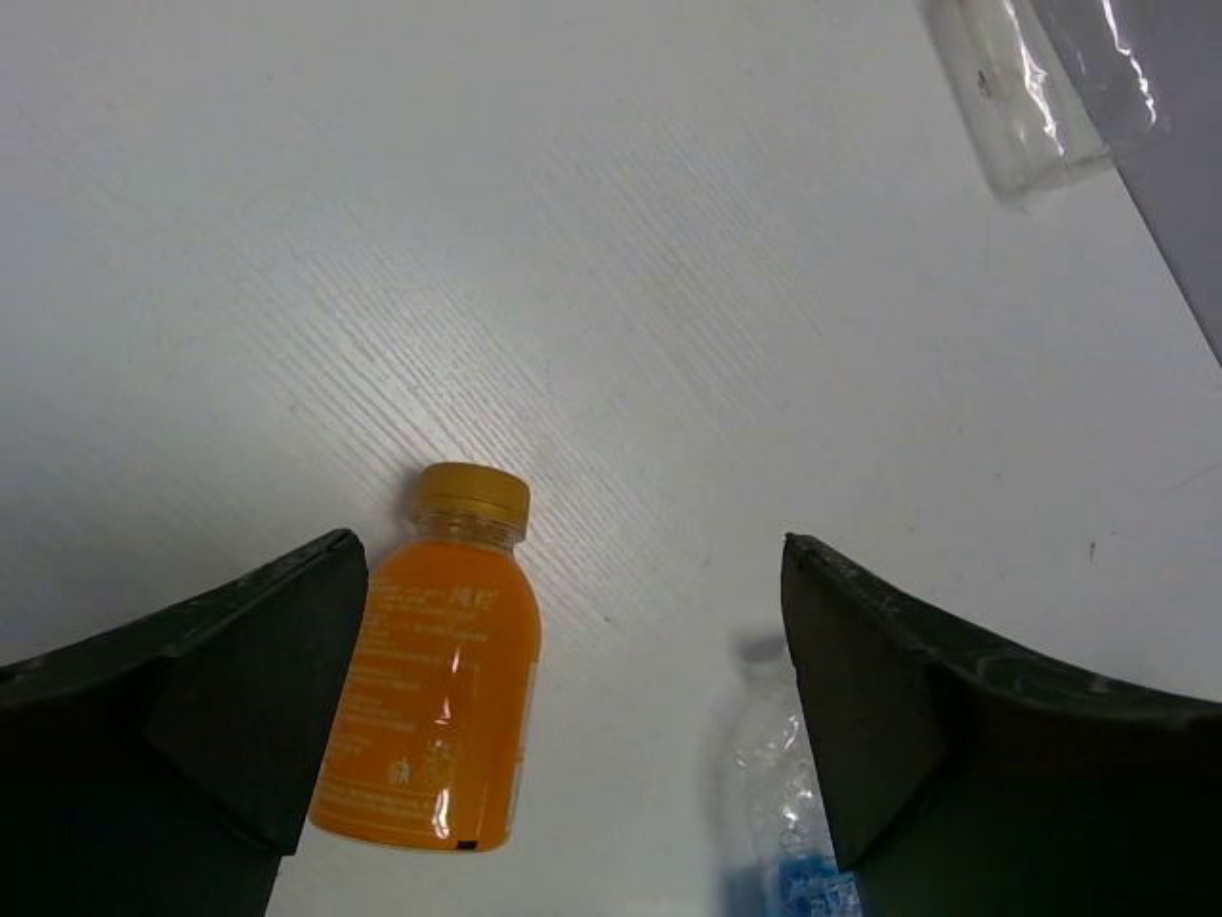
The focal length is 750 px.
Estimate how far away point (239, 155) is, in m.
0.25
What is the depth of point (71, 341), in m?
0.23
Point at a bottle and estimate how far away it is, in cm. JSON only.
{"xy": [422, 765], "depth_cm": 21.1}
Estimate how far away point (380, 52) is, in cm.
27.3
